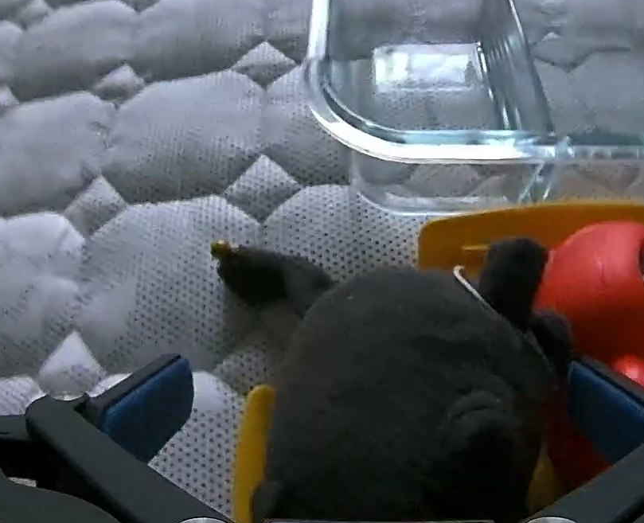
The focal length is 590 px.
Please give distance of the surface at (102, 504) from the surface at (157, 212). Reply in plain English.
About 16.6 centimeters apart.

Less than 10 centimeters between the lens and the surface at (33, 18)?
Nope.

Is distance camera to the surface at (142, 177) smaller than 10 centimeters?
Nope.

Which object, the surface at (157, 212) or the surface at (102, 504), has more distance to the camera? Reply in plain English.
The surface at (157, 212), by depth.

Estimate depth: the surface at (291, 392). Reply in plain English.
I'd say 12.3 centimeters.

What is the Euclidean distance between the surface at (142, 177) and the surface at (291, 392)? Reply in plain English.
~14.6 centimeters

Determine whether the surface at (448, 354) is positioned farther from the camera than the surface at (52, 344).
Nope.

